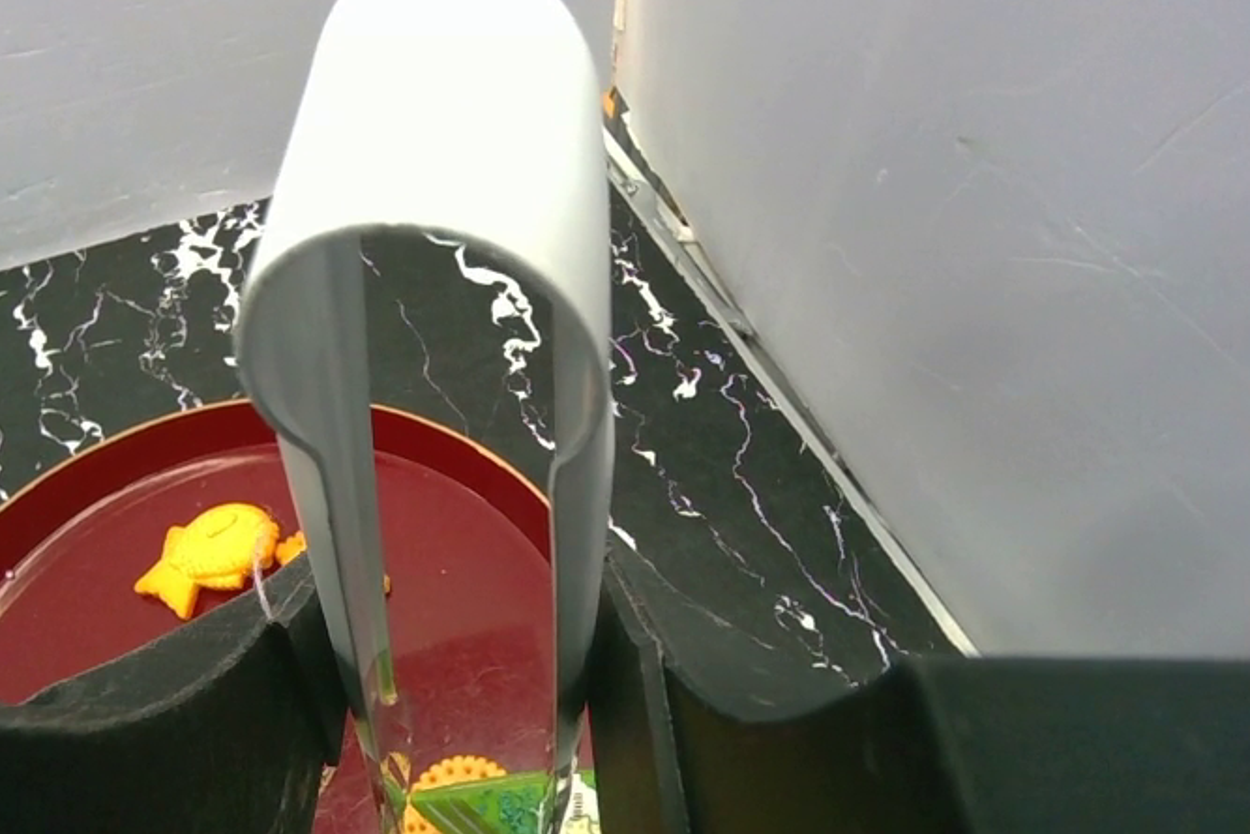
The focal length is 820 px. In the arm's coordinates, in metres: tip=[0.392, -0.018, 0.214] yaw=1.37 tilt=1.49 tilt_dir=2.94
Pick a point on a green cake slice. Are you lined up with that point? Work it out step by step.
Green cake slice: at (501, 829)
Going straight down, the gripper lands at: (468, 544)
Error right in the image ≈ 0.002 m
Error up in the image ≈ -0.020 m
Image right, in the arm's axes = (cos(yaw), sin(yaw)) = (cos(1.37), sin(1.37)) = (0.199, 0.980)
Image up, in the arm's axes = (-sin(yaw), cos(yaw)) = (-0.980, 0.199)
Move = error right * image right + error up * image up = 0.002 * (0.199, 0.980) + (-0.020) * (-0.980, 0.199) = (0.020, -0.002) m
New position = tip + move = (0.392, -0.018) + (0.020, -0.002) = (0.412, -0.020) m
Length of the move = sqrt(0.020^2 + (-0.002)^2) = 0.02010 m
Lined up (within 0.02 m)? 0.02010 >= 0.02, so no
